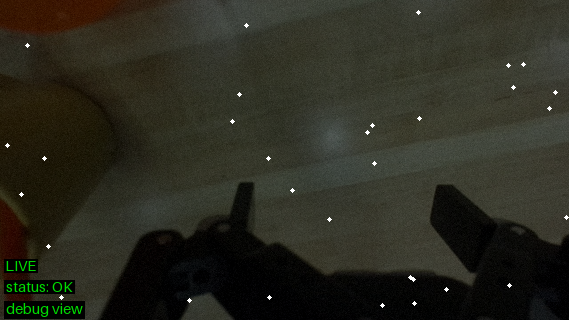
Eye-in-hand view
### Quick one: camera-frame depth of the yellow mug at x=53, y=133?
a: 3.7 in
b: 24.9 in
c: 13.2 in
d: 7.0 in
d

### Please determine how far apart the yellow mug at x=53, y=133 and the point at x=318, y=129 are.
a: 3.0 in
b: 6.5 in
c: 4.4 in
b

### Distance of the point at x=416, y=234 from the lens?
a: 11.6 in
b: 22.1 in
a

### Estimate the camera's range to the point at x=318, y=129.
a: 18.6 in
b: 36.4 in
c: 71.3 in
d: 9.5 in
d

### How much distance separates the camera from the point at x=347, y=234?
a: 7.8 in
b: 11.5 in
b

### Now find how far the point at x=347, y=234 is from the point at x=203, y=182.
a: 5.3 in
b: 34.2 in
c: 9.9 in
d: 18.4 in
a

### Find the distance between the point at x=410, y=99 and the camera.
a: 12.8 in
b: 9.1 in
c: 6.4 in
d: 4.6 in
b

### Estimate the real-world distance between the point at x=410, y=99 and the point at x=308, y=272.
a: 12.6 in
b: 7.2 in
b

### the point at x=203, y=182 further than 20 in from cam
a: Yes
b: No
b

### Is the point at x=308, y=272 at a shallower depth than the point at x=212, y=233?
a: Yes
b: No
a

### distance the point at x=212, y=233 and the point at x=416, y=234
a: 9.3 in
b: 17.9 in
a

